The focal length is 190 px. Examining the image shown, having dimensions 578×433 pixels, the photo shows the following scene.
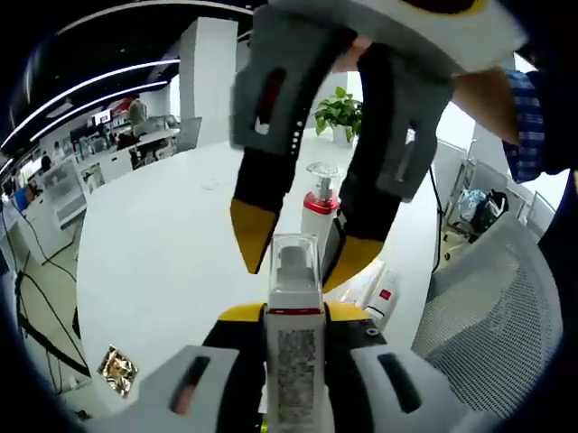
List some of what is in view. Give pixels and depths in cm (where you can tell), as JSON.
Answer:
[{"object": "clear cap", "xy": [293, 262]}, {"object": "slim white bottle", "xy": [293, 365], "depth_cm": 6.6}, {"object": "white tube", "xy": [379, 303], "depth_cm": 21.0}, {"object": "mesh chair", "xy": [506, 325]}, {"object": "pump bottle", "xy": [320, 194], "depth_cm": 21.2}, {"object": "white table", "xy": [163, 244], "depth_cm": 31.7}]

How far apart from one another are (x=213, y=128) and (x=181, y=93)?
971 millimetres

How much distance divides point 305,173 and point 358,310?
0.595 m

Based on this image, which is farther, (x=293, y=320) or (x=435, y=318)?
(x=435, y=318)

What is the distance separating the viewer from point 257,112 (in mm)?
64

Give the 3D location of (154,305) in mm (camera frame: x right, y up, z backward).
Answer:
(-205, -131, -207)

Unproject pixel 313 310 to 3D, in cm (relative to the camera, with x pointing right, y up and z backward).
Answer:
(1.0, -4.4, -8.1)

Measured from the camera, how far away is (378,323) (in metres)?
0.191

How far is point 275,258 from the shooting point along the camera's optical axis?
100 mm

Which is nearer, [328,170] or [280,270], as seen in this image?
[280,270]

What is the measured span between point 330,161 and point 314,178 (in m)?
0.626

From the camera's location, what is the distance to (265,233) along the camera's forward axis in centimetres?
8.6

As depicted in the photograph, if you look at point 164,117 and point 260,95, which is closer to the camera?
point 260,95

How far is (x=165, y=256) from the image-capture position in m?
0.292

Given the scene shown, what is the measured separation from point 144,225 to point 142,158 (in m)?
2.523

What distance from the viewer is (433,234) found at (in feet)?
1.256

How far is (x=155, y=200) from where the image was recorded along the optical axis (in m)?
0.458

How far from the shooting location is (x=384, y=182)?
0.071 meters
